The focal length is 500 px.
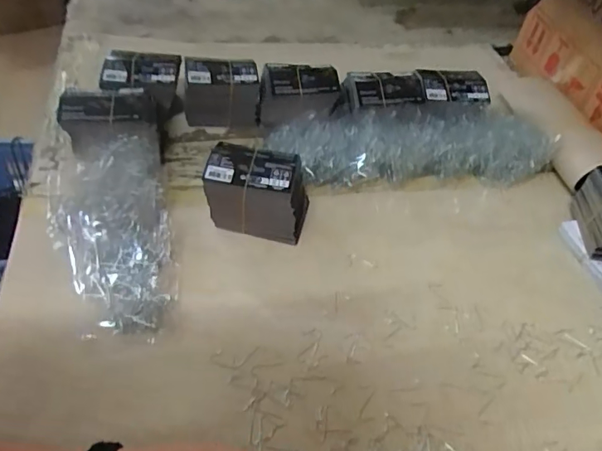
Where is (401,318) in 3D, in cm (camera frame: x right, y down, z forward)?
(10.7, 9.9, 52.8)

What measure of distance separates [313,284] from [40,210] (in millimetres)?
330

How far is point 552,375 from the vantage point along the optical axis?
1.630 ft

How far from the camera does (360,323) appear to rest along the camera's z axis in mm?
516

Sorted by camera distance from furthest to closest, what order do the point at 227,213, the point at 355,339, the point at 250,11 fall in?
the point at 250,11 → the point at 227,213 → the point at 355,339

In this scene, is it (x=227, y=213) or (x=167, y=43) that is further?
(x=167, y=43)

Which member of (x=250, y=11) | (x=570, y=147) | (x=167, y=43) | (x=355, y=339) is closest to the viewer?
(x=355, y=339)

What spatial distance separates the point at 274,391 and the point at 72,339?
0.642 ft

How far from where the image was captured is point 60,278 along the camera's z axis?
0.515 metres

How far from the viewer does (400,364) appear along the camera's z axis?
0.491 m

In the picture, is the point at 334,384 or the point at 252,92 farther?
the point at 252,92

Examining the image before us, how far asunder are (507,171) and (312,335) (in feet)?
1.216

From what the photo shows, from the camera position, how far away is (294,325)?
0.505 meters

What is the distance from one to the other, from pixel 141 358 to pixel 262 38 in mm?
653

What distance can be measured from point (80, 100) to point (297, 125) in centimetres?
27.0

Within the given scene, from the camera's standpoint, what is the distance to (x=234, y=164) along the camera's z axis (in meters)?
0.557

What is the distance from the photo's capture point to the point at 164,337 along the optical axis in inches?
19.18

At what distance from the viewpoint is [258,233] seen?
1.899ft

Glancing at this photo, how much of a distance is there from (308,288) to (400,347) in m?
0.115

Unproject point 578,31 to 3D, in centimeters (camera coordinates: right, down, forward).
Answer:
(43.4, -30.4, 78.1)

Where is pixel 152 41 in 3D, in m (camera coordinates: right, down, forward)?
(-0.249, -0.309, 0.835)

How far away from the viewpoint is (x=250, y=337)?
0.493 m

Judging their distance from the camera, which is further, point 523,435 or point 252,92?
point 252,92
